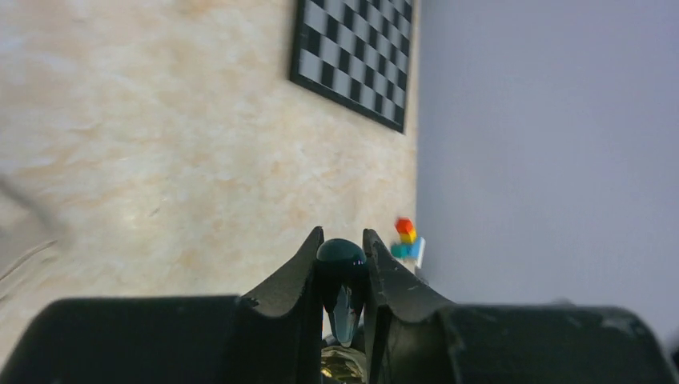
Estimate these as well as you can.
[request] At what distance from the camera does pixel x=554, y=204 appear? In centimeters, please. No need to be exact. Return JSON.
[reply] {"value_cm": 69}
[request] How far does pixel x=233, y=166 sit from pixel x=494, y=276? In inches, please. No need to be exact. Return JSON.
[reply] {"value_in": 25}
